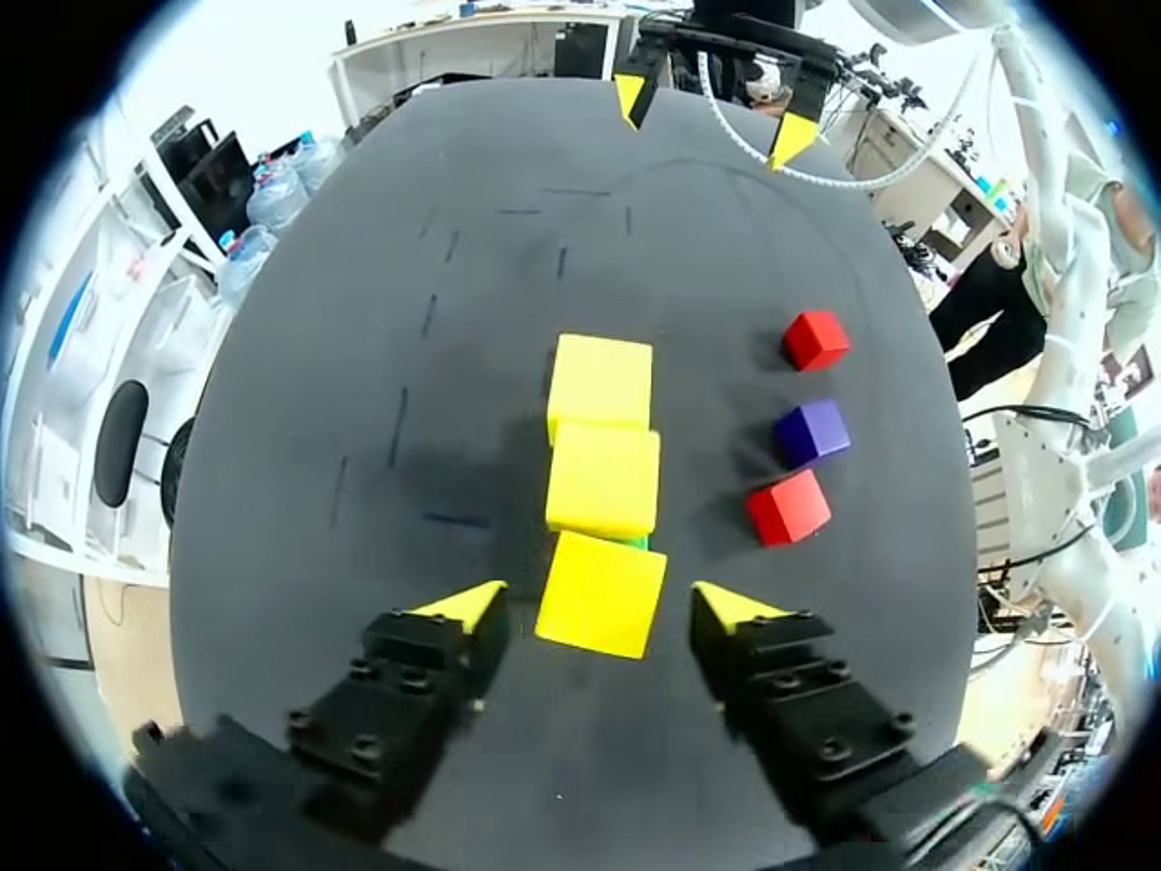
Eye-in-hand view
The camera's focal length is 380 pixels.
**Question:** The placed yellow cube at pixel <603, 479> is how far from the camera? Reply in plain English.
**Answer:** Roughly 0.107 metres.

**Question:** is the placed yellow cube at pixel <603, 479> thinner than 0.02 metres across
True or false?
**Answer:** false

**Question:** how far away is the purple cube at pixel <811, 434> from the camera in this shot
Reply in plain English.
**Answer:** Approximately 0.185 metres.

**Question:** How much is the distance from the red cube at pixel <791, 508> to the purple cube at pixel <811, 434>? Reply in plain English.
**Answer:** I'd say 0.044 metres.

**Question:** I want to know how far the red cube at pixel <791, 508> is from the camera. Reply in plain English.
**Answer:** Estimated at 0.171 metres.

